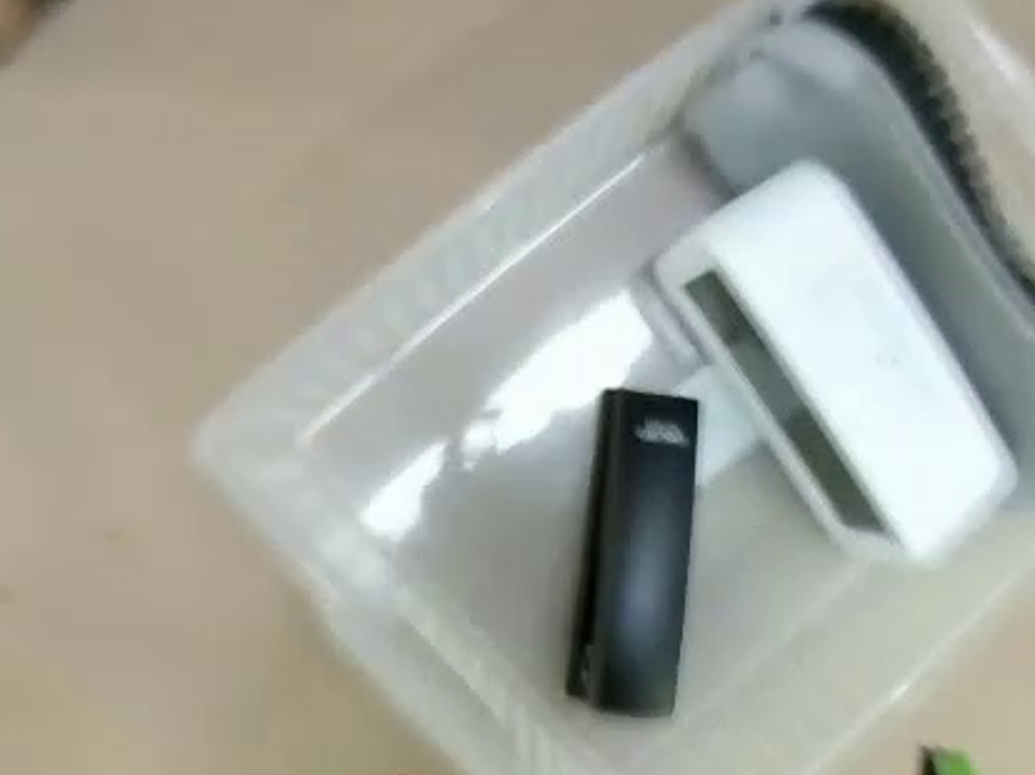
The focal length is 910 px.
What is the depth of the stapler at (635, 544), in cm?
31.3
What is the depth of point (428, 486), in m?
0.34
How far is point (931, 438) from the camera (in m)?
0.29
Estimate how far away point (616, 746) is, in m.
0.36
